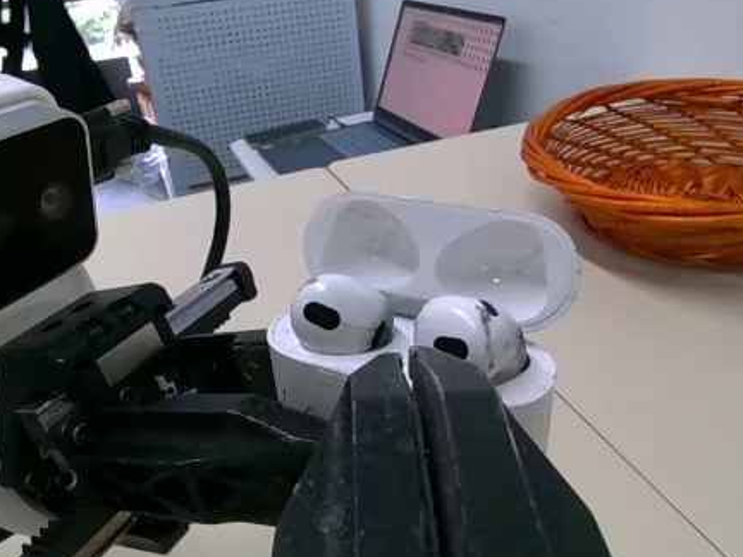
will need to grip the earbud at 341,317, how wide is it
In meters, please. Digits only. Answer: 0.020
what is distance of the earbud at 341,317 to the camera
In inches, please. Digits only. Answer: 5.0
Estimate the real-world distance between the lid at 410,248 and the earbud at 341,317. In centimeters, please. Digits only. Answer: 2.3
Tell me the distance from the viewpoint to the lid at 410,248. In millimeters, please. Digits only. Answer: 140
